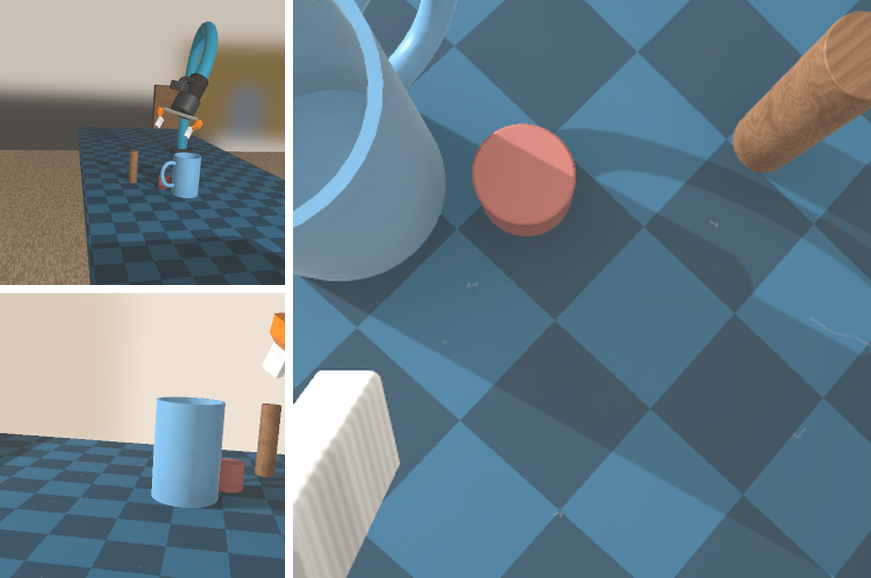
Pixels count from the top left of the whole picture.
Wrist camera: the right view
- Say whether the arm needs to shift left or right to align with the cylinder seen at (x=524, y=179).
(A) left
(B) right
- (A)
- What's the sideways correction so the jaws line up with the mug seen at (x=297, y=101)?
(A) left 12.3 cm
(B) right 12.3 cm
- (A)
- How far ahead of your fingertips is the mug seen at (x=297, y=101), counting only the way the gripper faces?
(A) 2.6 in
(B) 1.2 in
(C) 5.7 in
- (C)
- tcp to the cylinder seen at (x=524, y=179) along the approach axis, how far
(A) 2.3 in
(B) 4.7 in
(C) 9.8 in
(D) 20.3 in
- (B)
